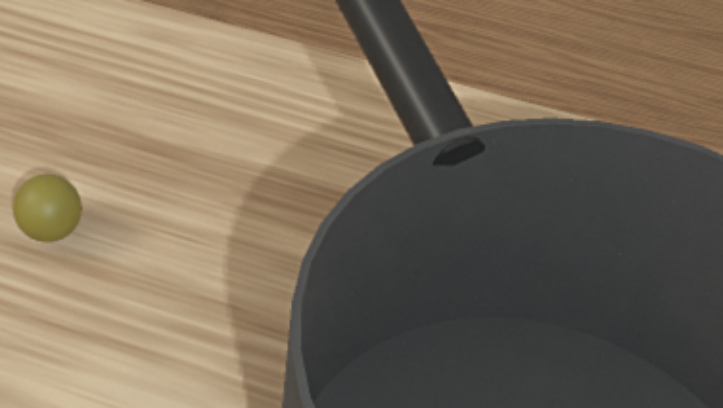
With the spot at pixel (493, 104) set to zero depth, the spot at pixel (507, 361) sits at -110 millimetres.
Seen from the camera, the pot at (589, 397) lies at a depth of 510 millimetres.
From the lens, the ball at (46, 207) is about 511 millimetres away.
